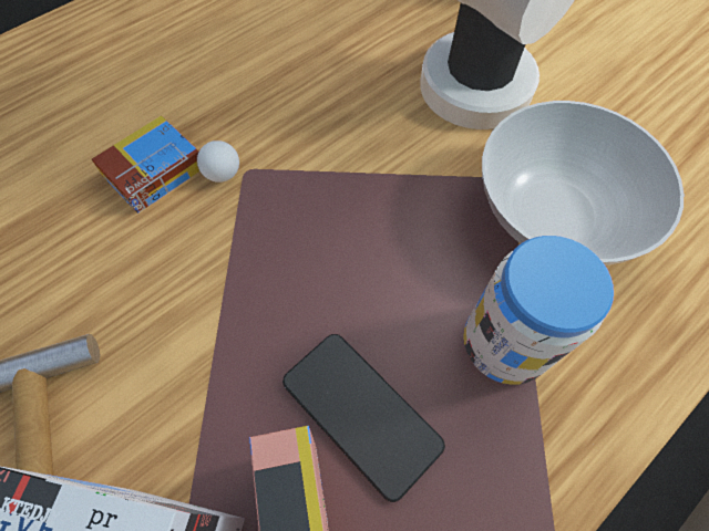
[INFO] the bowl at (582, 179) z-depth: 556 mm
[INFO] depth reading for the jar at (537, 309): 348 mm
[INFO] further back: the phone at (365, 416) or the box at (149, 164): The box
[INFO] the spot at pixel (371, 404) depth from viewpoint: 442 mm
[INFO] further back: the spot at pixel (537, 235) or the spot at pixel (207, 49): The spot at pixel (207, 49)
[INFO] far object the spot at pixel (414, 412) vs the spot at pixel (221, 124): The spot at pixel (221, 124)
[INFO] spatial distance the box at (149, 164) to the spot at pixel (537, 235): 406 mm
